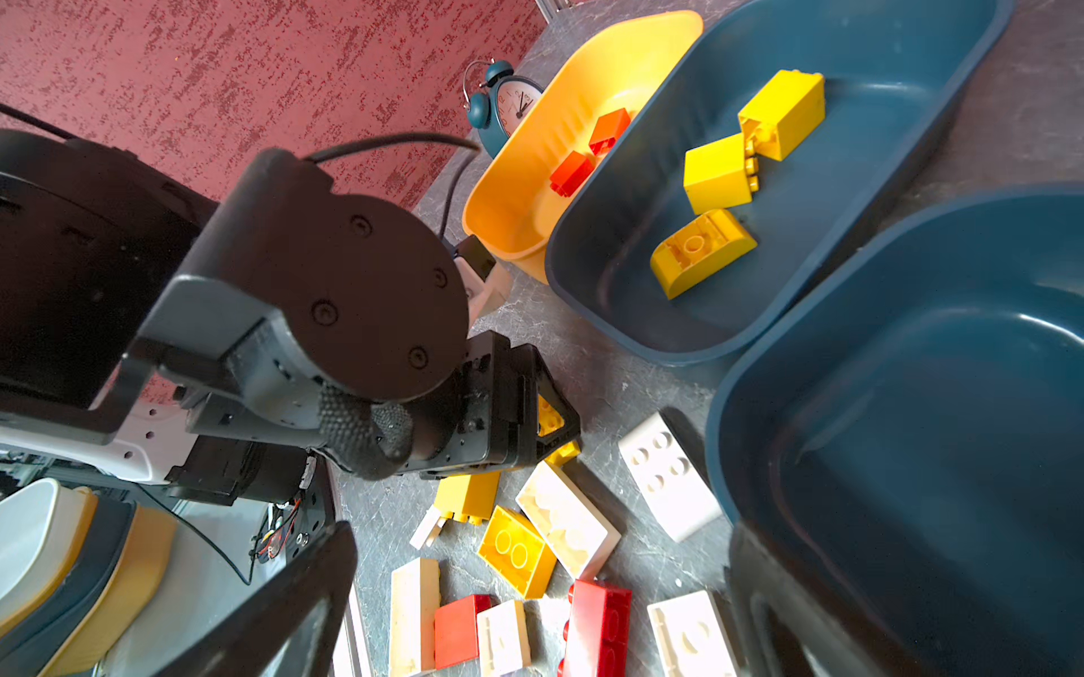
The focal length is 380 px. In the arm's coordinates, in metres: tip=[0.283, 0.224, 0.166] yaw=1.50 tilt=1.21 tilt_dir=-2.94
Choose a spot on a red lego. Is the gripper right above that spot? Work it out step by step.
Red lego: at (596, 628)
Spot straight below the gripper: (697, 589)
Offset right in the picture: about -0.049 m
Offset up in the picture: about -0.014 m
Picture right, in the arm's axes = (cos(yaw), sin(yaw)) = (cos(1.50), sin(1.50)) = (0.071, 0.997)
Picture up, in the arm's axes = (-sin(yaw), cos(yaw)) = (-0.997, 0.071)
Move = offset right * picture right + offset up * picture up = -0.049 * (0.071, 0.997) + (-0.014) * (-0.997, 0.071) = (0.010, -0.050) m
Goal = tip + move = (0.283, 0.224) + (0.010, -0.050) = (0.293, 0.174) m
Length of the move = sqrt(0.010^2 + (-0.050)^2) = 0.051 m
Lined up (within 0.02 m)? 0.051 >= 0.02, so no
